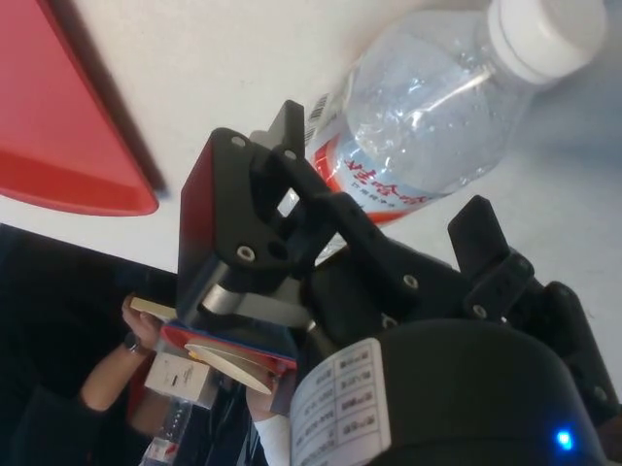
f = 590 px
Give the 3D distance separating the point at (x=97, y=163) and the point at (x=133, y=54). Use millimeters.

169 millimetres

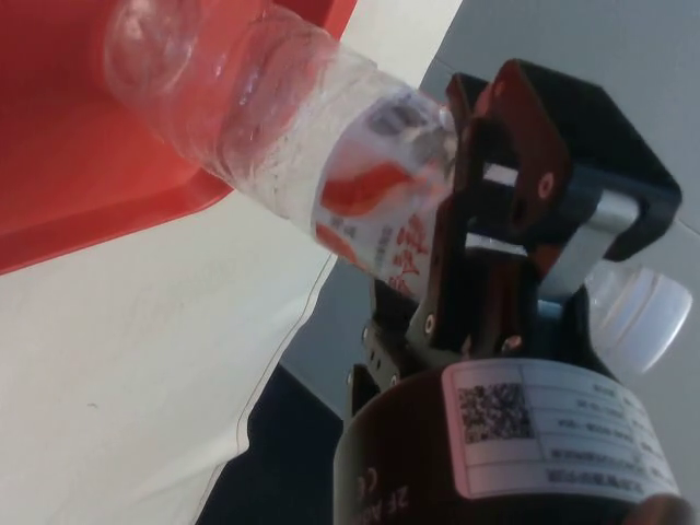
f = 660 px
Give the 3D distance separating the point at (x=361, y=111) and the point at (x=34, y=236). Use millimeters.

159 millimetres

